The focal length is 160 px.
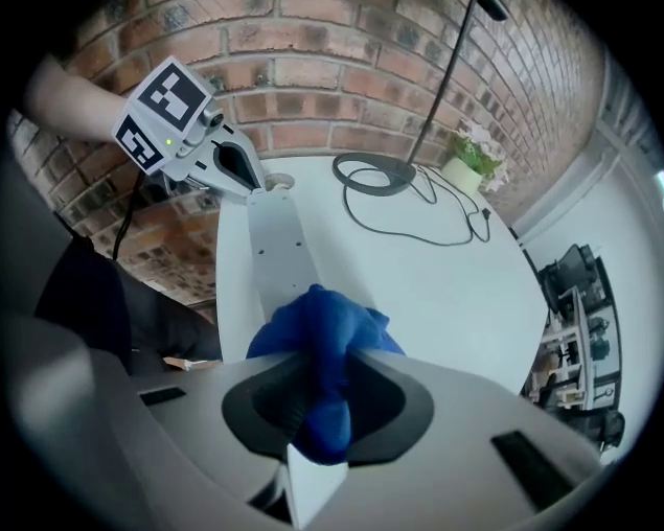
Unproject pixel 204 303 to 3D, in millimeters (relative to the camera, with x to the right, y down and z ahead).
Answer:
(-714, 216, 727)

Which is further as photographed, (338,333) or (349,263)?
(349,263)

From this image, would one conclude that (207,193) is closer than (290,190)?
No

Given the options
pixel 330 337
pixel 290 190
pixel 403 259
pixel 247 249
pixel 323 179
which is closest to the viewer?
pixel 330 337

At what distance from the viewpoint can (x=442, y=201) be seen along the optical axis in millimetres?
318

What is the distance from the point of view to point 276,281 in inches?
5.26

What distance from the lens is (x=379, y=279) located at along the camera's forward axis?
7.34 inches

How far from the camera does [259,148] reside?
25.1 centimetres

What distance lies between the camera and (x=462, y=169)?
1.118 ft

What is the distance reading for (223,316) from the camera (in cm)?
13.5

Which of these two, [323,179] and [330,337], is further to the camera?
[323,179]

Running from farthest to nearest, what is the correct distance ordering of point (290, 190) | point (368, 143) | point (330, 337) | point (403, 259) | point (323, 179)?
1. point (368, 143)
2. point (323, 179)
3. point (290, 190)
4. point (403, 259)
5. point (330, 337)

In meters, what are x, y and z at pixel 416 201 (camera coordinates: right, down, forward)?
(0.174, -0.132, 0.288)

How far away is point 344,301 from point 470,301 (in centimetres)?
22.6

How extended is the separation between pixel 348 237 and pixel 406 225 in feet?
0.365

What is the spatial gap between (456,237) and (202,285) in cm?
89.7

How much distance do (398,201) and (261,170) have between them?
9.44 inches

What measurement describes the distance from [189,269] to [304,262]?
588 mm

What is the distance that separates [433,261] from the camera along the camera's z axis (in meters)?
0.217

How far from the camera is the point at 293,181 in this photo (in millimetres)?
248

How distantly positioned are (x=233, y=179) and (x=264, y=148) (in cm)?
16.2

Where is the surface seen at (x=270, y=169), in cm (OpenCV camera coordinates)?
(-11.6, -18.0, 25.8)

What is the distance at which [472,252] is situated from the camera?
9.92 inches
